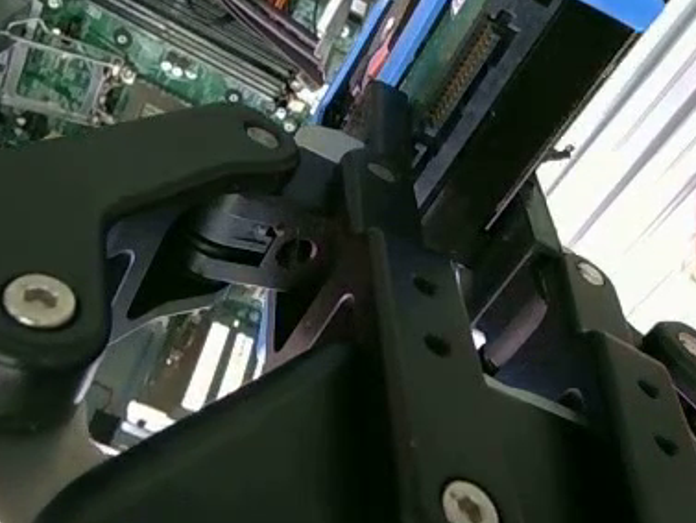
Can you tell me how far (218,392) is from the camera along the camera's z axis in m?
0.502

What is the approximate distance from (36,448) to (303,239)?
0.169 ft

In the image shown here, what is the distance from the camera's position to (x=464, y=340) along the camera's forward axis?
0.086m

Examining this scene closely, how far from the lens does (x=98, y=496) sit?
60 mm

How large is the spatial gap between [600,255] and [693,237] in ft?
0.212

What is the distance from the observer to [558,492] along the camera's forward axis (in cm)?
8.0

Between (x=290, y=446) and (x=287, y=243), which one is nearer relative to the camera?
(x=290, y=446)

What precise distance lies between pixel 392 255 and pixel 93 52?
40.7 cm

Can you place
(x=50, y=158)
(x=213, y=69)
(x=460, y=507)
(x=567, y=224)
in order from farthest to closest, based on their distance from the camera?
(x=567, y=224) > (x=213, y=69) > (x=50, y=158) > (x=460, y=507)

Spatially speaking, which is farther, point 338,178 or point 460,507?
point 338,178

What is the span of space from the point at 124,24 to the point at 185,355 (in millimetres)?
221

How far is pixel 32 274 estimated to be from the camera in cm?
7.2

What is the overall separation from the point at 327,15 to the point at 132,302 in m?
0.213

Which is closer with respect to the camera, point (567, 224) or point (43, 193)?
point (43, 193)

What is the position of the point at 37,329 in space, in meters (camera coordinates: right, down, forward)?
(-0.028, 0.006, 0.068)

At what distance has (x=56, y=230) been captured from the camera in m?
0.078

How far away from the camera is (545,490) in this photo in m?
0.080

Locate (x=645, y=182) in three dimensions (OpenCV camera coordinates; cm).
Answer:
(20.1, -5.4, 48.2)

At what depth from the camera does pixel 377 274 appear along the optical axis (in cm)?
9.0

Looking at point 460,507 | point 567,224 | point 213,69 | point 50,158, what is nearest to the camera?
point 460,507

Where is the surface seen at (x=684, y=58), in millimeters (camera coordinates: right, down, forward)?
(207, -125, 431)

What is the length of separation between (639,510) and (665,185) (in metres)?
0.455

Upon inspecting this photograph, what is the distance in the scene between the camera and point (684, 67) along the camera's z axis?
43.4 cm
